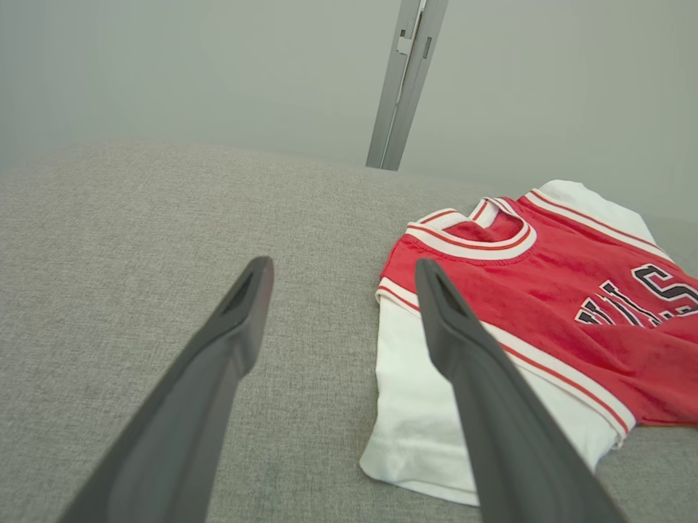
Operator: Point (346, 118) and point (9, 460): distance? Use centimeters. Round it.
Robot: around 69 cm
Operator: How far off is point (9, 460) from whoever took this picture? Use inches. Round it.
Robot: around 5 in
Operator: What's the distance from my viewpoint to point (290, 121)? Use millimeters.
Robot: around 698 mm
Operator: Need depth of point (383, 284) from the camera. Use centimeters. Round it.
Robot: around 24 cm
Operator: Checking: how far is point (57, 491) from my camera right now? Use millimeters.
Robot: around 135 mm
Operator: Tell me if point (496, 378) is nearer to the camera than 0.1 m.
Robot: yes
